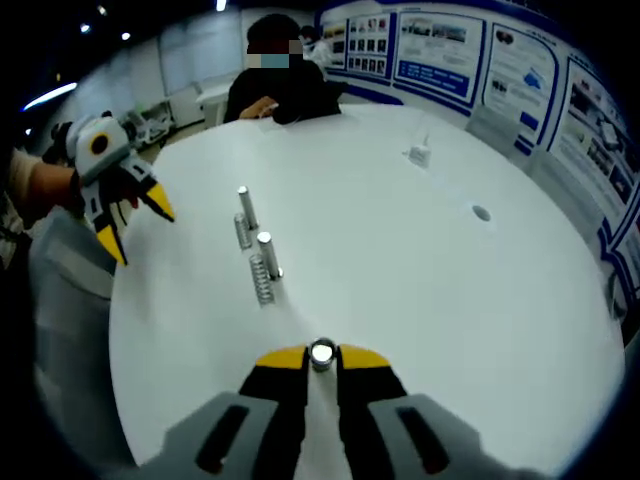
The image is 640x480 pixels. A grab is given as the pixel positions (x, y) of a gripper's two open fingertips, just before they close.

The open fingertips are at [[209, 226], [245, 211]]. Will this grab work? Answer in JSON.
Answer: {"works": false, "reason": "finger_hits_object"}

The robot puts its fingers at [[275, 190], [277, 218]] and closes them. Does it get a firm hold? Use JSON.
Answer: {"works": false, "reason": "misses"}

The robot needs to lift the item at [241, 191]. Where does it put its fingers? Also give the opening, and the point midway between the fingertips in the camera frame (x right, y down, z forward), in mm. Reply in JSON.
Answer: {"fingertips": [[228, 212], [270, 208]], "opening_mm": 53, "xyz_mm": [-88, -42, 234]}

